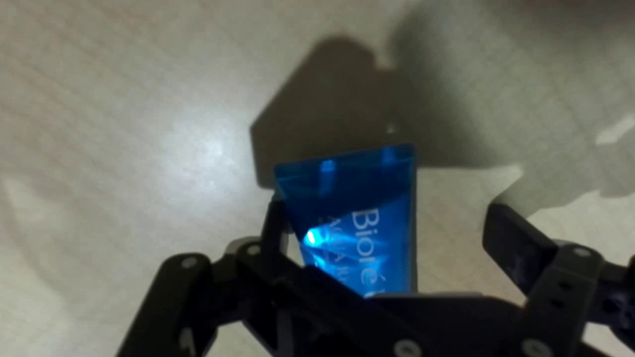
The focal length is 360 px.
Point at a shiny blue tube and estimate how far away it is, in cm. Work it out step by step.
Location: (347, 192)
Edge pixels: (295, 231), (413, 217)
Apparent span = sqrt((413 - 295)^2 + (231 - 217)^2) = 119 px
True span: about 4.6 cm
Distance = focal length * true span / apparent span = 360 * 4.6 / 119 = 13.9 cm
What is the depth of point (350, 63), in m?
0.129
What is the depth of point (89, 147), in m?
0.147
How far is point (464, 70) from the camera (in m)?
0.130
